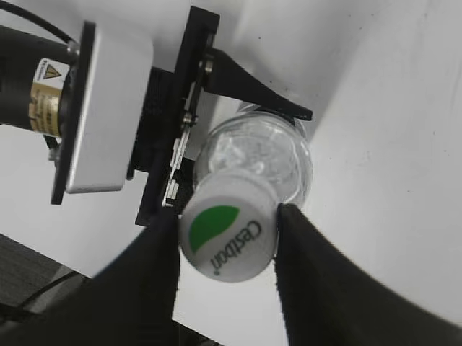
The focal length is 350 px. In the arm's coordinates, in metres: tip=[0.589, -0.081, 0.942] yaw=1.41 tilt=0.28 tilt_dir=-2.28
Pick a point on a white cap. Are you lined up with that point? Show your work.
White cap: pixel (228, 230)
Going straight down, the gripper lands at: (229, 234)
Gap right in the picture ~ 0.002 m
Gap up in the picture ~ 0.007 m
Picture right, in the arm's axes = (cos(yaw), sin(yaw)) = (cos(1.41), sin(1.41)) = (0.160, 0.987)
Picture up, in the arm's axes = (-sin(yaw), cos(yaw)) = (-0.987, 0.160)
Move = gap right * picture right + gap up * picture up = 0.002 * (0.160, 0.987) + 0.007 * (-0.987, 0.160) = (-0.007, 0.003) m
Goal = tip + move = (0.589, -0.081) + (-0.007, 0.003) = (0.582, -0.078) m
Distance to move = sqrt((-0.007)**2 + 0.003**2) = 0.008 m
Lined up (within 0.02 m)? 0.008 < 0.02, so yes
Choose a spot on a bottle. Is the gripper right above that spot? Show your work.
Bottle: pixel (241, 207)
Going straight down, the gripper lands at: (229, 234)
Gap right in the picture ~ 0.006 m
Gap up in the picture ~ 0.014 m
Picture right, in the arm's axes = (cos(yaw), sin(yaw)) = (cos(1.41), sin(1.41)) = (0.160, 0.987)
Picture up, in the arm's axes = (-sin(yaw), cos(yaw)) = (-0.987, 0.160)
Move = gap right * picture right + gap up * picture up = 0.006 * (0.160, 0.987) + 0.014 * (-0.987, 0.160) = (-0.013, 0.008) m
Goal = tip + move = (0.589, -0.081) + (-0.013, 0.008) = (0.576, -0.073) m
Distance to move = sqrt((-0.013)**2 + 0.008**2) = 0.015 m
Lined up (within 0.02 m)? 0.015 < 0.02, so yes
